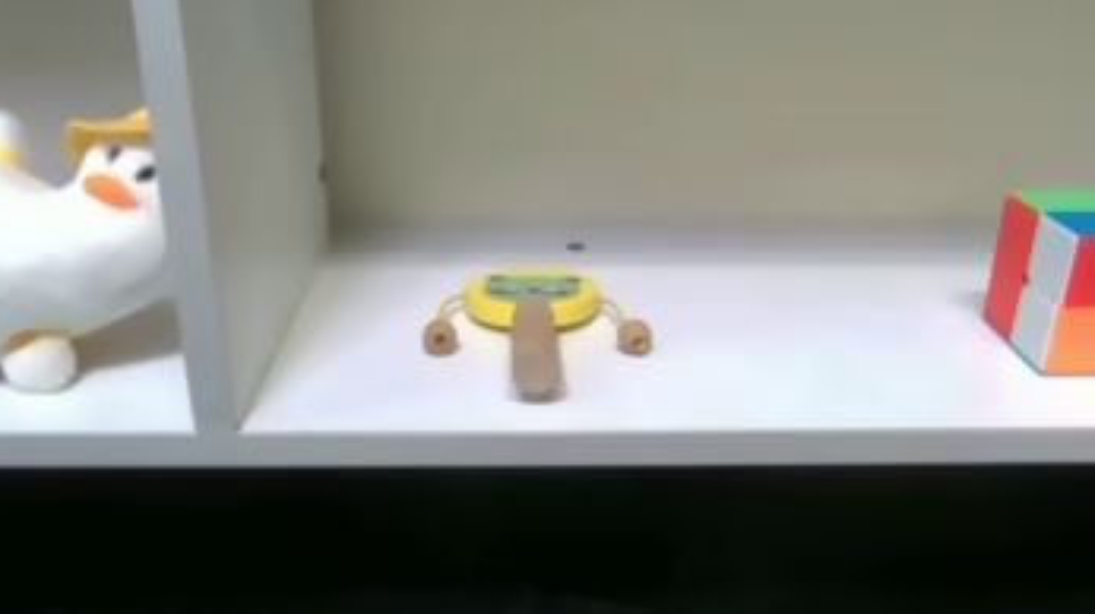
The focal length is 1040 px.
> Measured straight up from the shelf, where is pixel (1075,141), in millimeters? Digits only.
38
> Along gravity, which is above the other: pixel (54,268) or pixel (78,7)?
pixel (78,7)
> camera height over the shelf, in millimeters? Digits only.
165
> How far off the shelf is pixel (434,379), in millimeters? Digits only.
0
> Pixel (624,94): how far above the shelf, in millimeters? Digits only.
59
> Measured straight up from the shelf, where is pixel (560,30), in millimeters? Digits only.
86
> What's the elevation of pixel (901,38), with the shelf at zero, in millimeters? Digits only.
84
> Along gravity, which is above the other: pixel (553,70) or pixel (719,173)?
pixel (553,70)
